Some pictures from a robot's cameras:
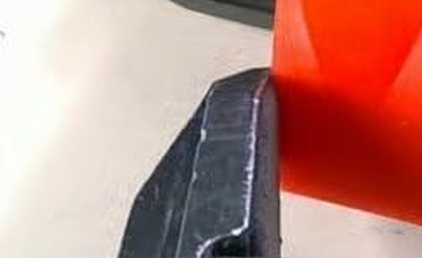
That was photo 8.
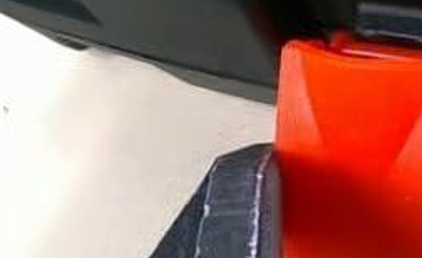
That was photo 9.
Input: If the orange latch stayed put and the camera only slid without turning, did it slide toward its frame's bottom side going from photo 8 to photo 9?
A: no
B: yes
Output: A
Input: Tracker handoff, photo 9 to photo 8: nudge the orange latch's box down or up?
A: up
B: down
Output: A
